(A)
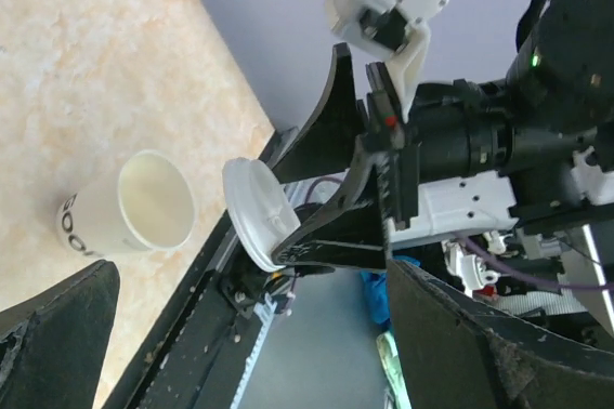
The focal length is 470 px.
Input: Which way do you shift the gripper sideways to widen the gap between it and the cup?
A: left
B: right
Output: B
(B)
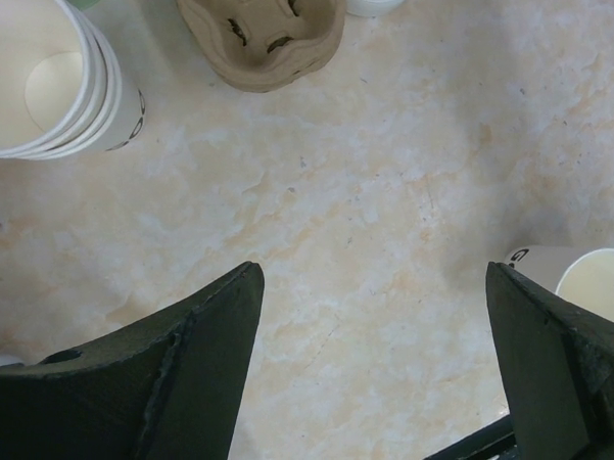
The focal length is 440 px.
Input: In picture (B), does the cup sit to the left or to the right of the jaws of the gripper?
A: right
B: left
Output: A
